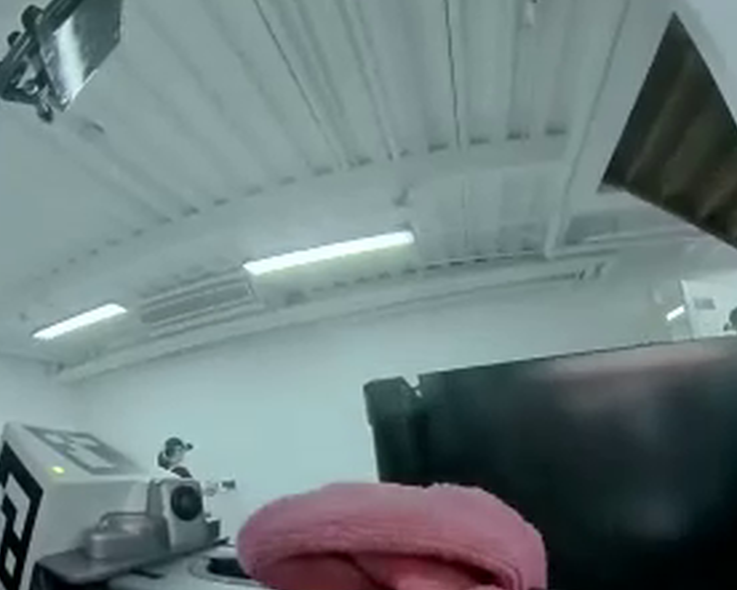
Is pixel column 594, row 92 further away from the camera than pixel column 468, row 190? Yes or no?

No

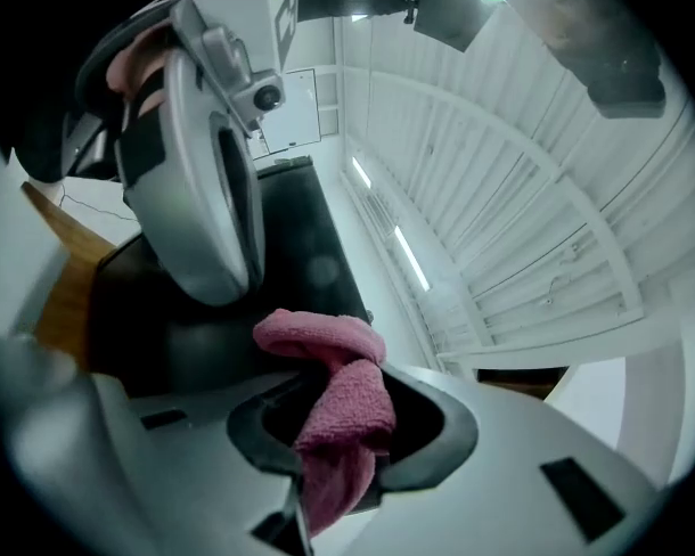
Is pixel column 357, row 194 further away from the camera than pixel column 390, row 219? Yes or no?

Yes

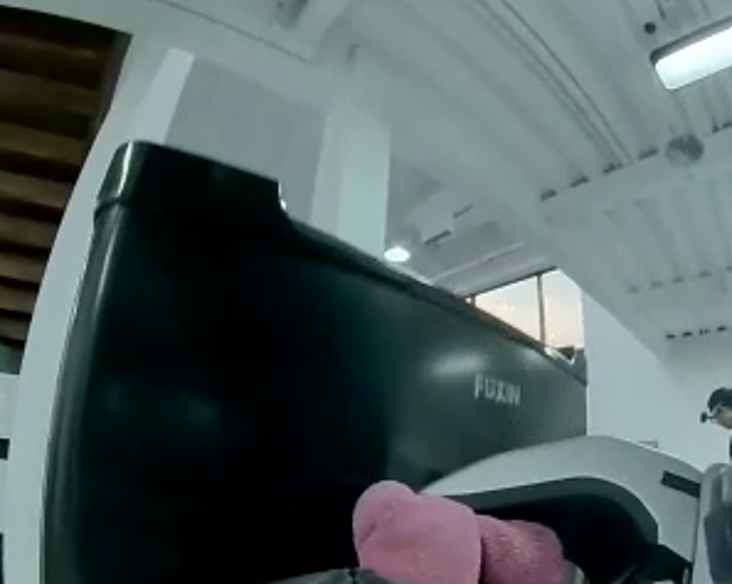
Is pixel column 262, row 193 further away from the camera than pixel column 548, row 94? Yes or no?

No

